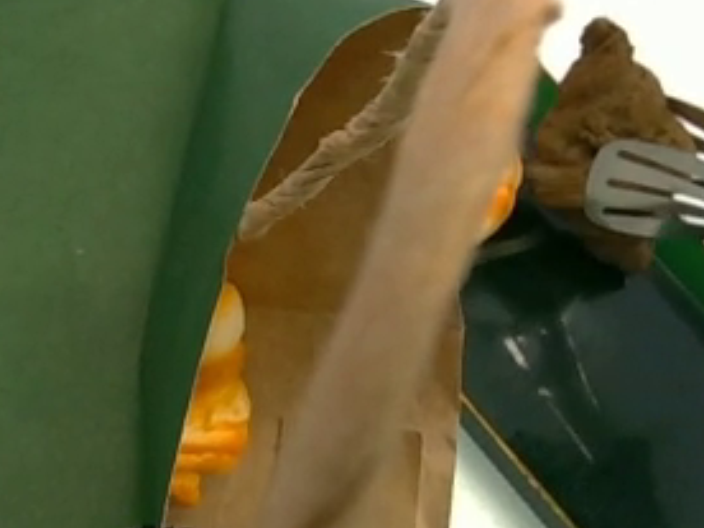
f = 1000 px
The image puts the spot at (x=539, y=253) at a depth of 19.6 in.
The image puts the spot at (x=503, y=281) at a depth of 18.9 in.
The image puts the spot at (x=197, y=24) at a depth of 7.5 in.
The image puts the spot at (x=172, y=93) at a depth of 7.4 in.
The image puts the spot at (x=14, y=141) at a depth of 7.4 in.
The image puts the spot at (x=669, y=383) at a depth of 19.2 in.
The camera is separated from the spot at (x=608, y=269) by 20.2 in.
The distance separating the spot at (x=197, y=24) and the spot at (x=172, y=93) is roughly 0.5 in.
